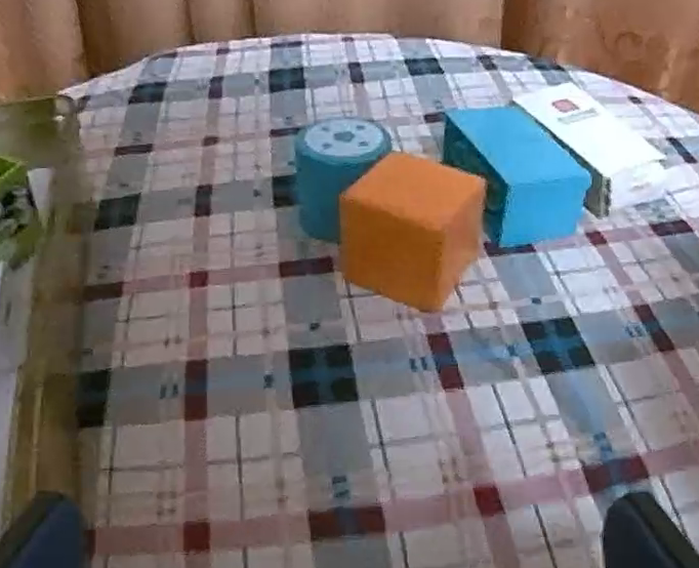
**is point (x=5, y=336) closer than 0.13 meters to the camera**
nope

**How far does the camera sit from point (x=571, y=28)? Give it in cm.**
46.6 centimeters

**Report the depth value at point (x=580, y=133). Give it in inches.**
10.6 inches

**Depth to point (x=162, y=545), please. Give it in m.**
0.158 meters

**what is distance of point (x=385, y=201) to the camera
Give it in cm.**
20.9 centimeters

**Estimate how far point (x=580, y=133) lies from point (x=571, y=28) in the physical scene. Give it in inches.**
10.0 inches

